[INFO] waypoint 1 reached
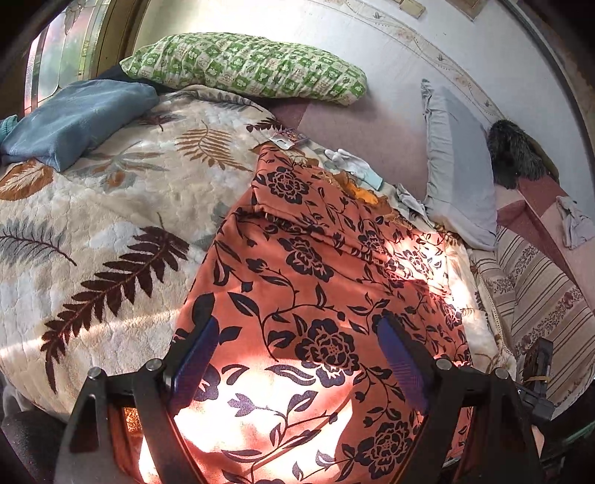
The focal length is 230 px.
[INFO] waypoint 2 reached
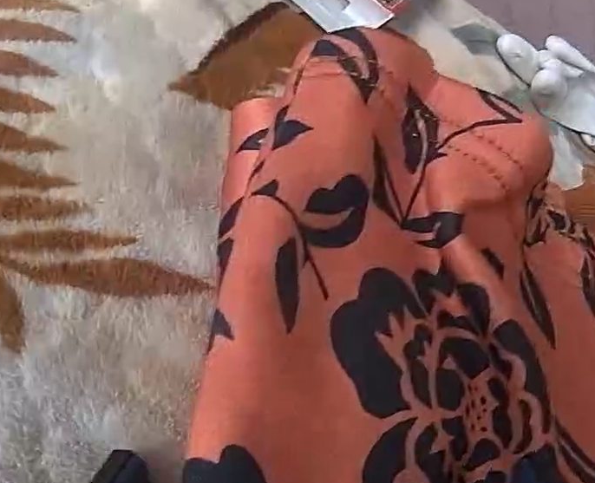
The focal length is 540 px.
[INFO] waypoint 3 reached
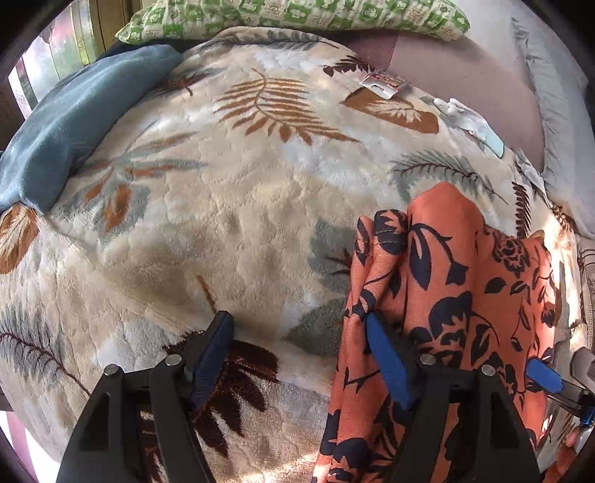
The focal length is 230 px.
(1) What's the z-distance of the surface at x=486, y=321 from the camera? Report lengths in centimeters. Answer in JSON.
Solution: {"estimate_cm": 9.9}
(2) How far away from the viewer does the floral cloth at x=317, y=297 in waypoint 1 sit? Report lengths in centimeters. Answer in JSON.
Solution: {"estimate_cm": 24.2}
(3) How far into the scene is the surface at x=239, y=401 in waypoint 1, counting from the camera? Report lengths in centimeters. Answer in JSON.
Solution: {"estimate_cm": 14.8}
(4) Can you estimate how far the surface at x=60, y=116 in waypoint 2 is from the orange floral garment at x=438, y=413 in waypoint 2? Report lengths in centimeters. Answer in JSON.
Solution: {"estimate_cm": 13.6}
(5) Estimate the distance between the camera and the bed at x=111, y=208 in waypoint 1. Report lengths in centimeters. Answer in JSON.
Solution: {"estimate_cm": 19.1}
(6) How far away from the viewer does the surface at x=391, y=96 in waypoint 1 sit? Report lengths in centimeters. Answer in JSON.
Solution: {"estimate_cm": 68.4}
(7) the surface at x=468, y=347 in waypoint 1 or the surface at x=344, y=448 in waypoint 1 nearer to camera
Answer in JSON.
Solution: {"estimate": "surface at x=344, y=448 in waypoint 1"}
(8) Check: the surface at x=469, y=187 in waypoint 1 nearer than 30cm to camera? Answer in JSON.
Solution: {"estimate": false}
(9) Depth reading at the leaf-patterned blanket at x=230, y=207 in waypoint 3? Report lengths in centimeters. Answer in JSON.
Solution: {"estimate_cm": 14.9}
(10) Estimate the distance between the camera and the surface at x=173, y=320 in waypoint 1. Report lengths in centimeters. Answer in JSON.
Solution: {"estimate_cm": 17.3}
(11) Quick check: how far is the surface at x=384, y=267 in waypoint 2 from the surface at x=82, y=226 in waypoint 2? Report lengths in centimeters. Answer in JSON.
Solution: {"estimate_cm": 8.0}
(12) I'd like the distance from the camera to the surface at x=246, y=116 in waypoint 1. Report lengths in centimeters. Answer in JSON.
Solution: {"estimate_cm": 48.6}
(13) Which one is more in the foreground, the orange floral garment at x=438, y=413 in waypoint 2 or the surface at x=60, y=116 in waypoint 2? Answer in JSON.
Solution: {"estimate": "orange floral garment at x=438, y=413 in waypoint 2"}
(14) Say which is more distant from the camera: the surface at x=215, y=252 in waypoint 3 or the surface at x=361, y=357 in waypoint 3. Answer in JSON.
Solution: {"estimate": "surface at x=215, y=252 in waypoint 3"}
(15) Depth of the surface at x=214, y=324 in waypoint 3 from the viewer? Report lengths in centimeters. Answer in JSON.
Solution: {"estimate_cm": 9.6}
